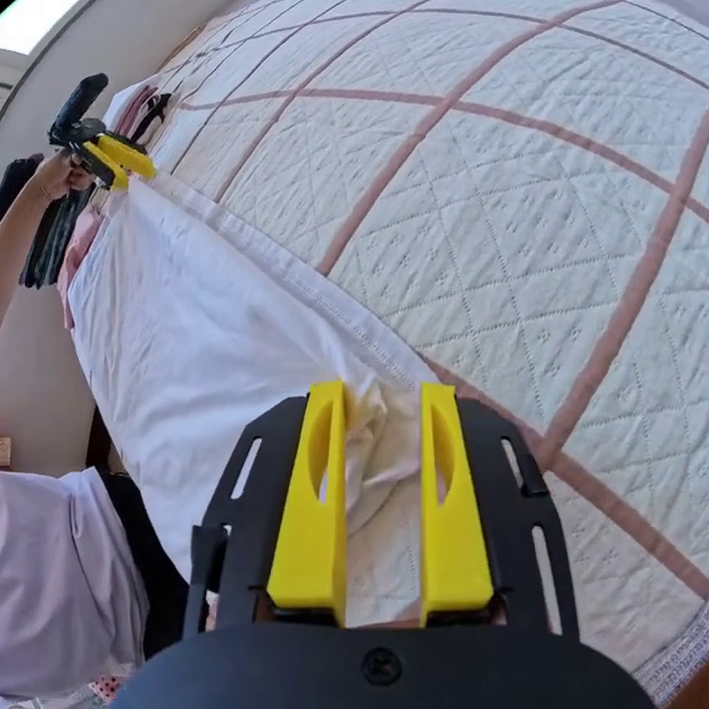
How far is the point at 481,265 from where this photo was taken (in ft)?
0.580

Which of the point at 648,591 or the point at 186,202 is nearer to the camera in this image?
the point at 648,591

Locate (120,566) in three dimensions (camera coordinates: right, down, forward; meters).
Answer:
(-0.410, 0.318, 0.374)

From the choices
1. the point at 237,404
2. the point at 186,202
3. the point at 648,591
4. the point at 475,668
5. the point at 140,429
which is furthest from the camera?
the point at 186,202

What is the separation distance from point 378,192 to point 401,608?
28.0cm

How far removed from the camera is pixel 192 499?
235 mm

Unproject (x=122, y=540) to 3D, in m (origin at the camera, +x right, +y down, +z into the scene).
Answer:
(-0.413, 0.284, 0.405)

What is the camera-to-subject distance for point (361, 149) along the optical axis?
0.781 ft

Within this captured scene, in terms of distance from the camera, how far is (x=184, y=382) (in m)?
0.262

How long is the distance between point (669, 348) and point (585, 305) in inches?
2.13

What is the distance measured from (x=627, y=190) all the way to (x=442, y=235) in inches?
4.96

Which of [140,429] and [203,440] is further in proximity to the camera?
[140,429]

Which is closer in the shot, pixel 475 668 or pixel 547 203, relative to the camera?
pixel 475 668

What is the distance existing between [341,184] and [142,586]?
0.633 metres

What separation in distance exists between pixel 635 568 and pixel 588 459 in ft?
0.239

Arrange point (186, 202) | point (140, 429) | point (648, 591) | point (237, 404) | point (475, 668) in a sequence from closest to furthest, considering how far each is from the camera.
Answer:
point (475, 668) < point (648, 591) < point (237, 404) < point (140, 429) < point (186, 202)

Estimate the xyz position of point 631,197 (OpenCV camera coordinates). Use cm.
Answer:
(16.2, -11.0, 14.1)

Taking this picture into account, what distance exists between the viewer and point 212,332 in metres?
0.252

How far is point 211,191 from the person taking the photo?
0.325m

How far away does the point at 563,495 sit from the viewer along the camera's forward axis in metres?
0.131

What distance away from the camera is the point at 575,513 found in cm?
12.6

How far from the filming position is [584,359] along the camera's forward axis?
0.142 metres

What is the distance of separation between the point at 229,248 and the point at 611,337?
289mm
